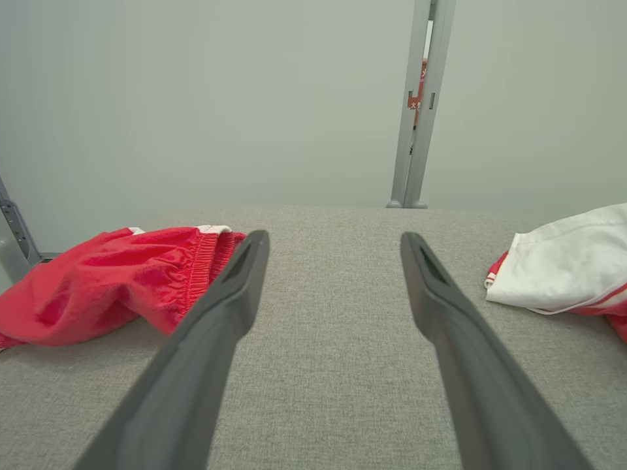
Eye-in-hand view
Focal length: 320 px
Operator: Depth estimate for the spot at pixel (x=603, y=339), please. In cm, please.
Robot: 24.6 centimeters
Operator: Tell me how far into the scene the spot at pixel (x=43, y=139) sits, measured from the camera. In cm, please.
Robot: 71.8 centimeters
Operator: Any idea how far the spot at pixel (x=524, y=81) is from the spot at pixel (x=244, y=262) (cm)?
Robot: 79.8 centimeters
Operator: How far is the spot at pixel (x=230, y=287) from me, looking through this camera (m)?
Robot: 0.081 meters
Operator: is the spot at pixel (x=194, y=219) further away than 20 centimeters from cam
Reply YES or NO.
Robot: YES
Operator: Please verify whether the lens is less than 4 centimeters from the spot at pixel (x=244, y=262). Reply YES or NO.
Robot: NO
